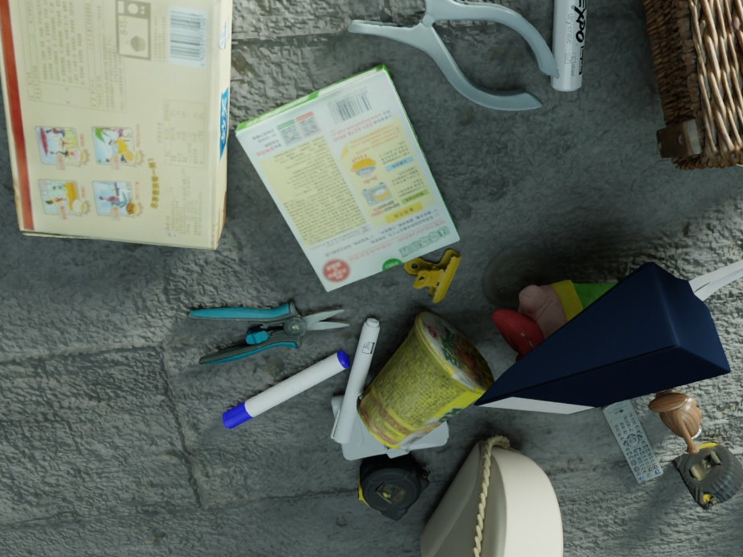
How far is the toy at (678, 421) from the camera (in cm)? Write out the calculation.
Endpoints: (652, 399), (698, 452)
Real size ~ 7.3 cm
Size in the image = sqrt((698 - 652)**2 + (452 - 399)**2) = 70 px
Focal length ~ 740 px
Distance from the camera = focal length * real size / size in the image = 740 * 7.3 / 70 = 77.2 cm
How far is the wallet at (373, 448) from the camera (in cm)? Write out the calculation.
Endpoints: (330, 406), (449, 437)
Real size ~ 12.7 cm
Size in the image = sqrt((449 - 330)**2 + (437 - 406)**2) = 123 px
Distance from the camera = focal length * real size / size in the image = 740 * 12.7 / 123 = 76.4 cm
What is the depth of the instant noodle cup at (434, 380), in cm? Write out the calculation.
Endpoints: (465, 337), (373, 437)
Real size ~ 12.7 cm
Size in the image = sqrt((465 - 373)**2 + (437 - 337)**2) = 136 px
Distance from the camera = focal length * real size / size in the image = 740 * 12.7 / 136 = 69.1 cm
